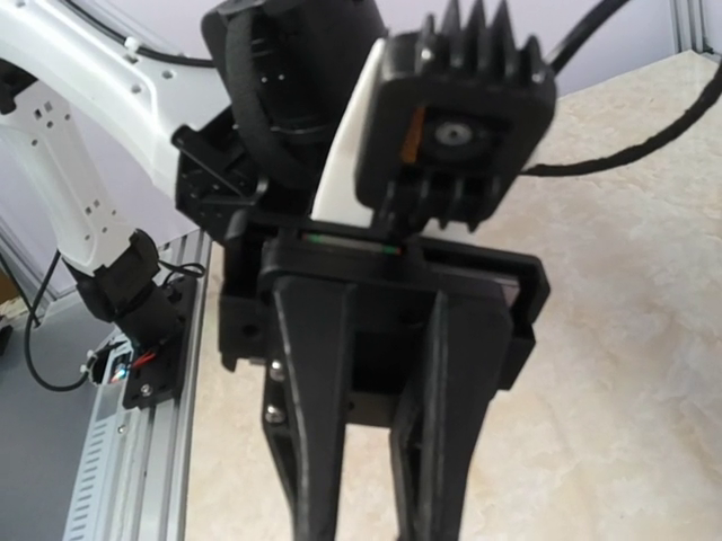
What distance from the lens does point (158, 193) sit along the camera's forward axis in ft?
2.563

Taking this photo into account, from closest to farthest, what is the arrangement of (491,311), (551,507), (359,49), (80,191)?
(491,311)
(359,49)
(551,507)
(80,191)

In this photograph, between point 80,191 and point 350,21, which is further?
point 80,191

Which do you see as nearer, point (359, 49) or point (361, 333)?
point (361, 333)

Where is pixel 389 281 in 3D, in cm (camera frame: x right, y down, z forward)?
(0.9, 0.3, 15.6)

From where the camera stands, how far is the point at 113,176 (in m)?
0.755

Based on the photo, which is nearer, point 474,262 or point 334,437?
point 334,437

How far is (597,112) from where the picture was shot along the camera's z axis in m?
0.655

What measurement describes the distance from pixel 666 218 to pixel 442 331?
42.9 centimetres

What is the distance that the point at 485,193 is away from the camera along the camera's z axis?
12.8 cm

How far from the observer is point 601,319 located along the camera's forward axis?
43.3 centimetres

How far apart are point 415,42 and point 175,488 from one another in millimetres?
464

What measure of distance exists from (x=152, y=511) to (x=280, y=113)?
38.9 cm

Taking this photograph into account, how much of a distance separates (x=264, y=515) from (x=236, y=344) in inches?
11.33

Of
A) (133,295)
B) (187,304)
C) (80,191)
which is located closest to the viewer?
(80,191)

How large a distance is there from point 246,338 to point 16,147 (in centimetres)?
34.0

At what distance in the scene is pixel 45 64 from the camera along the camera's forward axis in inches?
11.23

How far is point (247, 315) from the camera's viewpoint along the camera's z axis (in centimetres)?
17.3

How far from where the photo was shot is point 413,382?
16.6cm

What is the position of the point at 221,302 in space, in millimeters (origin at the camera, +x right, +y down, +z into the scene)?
(-40, 9, 169)

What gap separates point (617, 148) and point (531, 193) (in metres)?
0.114

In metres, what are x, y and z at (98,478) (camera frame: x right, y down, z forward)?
(-0.246, 0.200, 0.508)

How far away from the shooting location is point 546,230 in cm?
53.5
